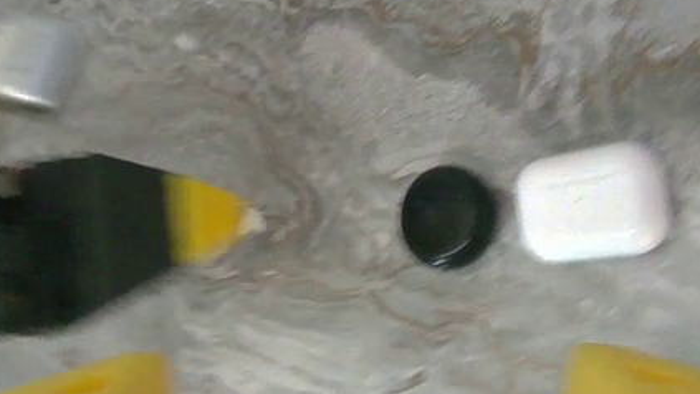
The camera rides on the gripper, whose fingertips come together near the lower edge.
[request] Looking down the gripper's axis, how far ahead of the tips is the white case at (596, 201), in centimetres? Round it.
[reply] Around 15 cm to go.
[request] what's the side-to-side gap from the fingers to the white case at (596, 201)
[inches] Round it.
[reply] Approximately 4 in to the right.
